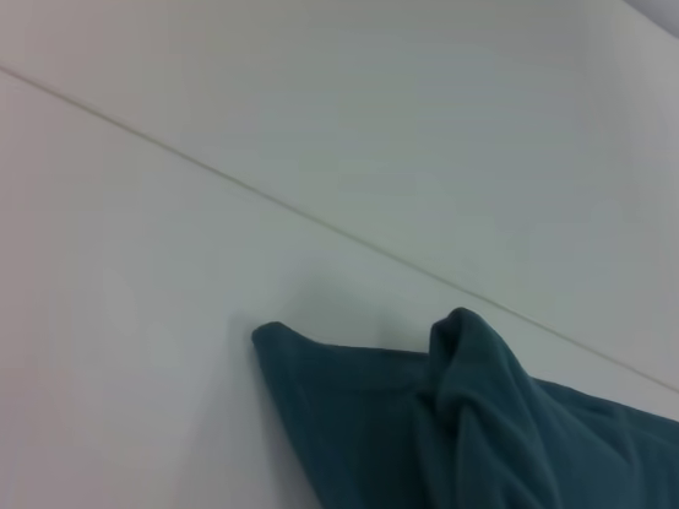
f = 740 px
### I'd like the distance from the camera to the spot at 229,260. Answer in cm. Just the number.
29.3

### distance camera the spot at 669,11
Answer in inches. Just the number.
34.1

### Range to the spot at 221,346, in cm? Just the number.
26.6

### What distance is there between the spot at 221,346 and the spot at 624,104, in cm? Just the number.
50.4

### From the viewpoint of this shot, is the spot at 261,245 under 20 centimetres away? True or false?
false

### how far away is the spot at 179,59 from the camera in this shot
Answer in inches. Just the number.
14.0

